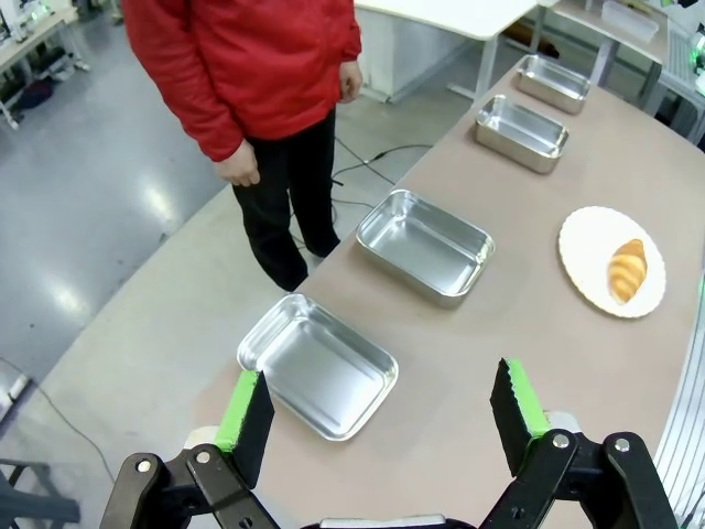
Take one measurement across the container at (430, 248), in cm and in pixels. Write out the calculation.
True span ≈ 18.3 cm
Opposite edges: (373, 210), (476, 278)
Span in pixels = sqrt((476 - 373)^2 + (278 - 210)^2) = 123 px
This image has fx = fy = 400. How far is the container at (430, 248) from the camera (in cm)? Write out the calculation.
Distance = focal length * true span / span in pixels = 400 * 18.3 / 123 = 59.5 cm
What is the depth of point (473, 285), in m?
0.58
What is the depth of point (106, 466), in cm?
122.9
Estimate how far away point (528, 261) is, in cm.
60.0
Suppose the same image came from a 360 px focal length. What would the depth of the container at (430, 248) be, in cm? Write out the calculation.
Distance = focal length * true span / span in pixels = 360 * 18.3 / 123 = 53.6 cm
